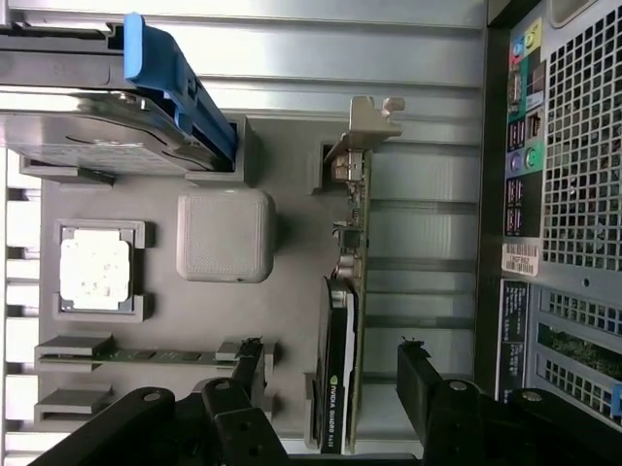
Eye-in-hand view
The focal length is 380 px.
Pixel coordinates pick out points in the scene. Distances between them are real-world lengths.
The Euclidean distance from the spot at column 412, row 298 to the spot at column 298, row 355 measures 9 centimetres.
The image puts the spot at column 308, row 130 at a depth of 25 centimetres.
The range from the camera to the spot at column 131, row 313 is 24 centimetres.
The spot at column 378, row 315 sits 27 centimetres from the camera.
In the depth comparison of the spot at column 404, row 386 and the spot at column 298, row 355, the closer one is the spot at column 404, row 386.
